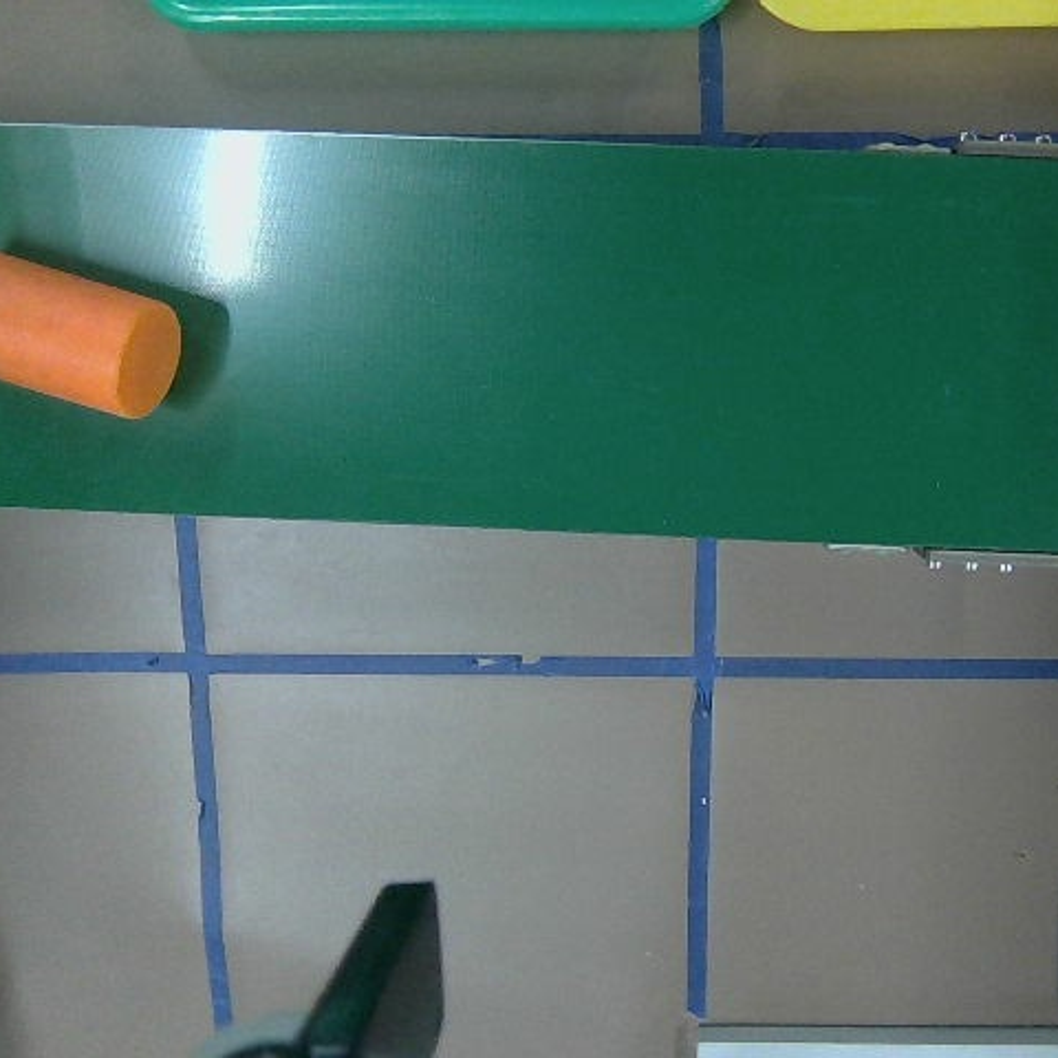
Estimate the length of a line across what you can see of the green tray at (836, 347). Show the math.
Physical size ≈ 14.7 cm
Edge pixels: (542, 528), (558, 143)
Size in pixels = sqrt((558 - 542)^2 + (528 - 143)^2) = 385 px
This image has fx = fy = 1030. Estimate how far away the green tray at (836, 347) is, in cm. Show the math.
Distance from the camera = focal length * physical size / size in pixels = 1030 * 14.7 / 385 = 39.3 cm
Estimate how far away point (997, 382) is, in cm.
39.8
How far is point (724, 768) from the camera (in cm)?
50.0
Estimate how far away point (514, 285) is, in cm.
39.5
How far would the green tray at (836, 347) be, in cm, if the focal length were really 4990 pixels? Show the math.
Distance from the camera = focal length * physical size / size in pixels = 4990 * 14.7 / 385 = 190.5 cm
